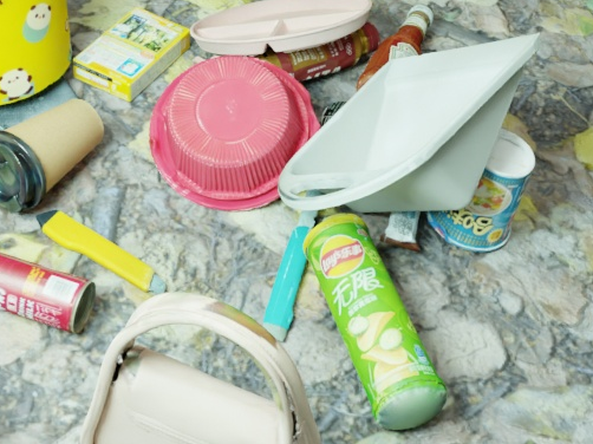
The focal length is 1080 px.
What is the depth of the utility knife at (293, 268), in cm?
114.0
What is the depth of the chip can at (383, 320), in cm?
104.8
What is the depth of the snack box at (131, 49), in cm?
136.5
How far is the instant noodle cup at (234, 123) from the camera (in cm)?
120.4
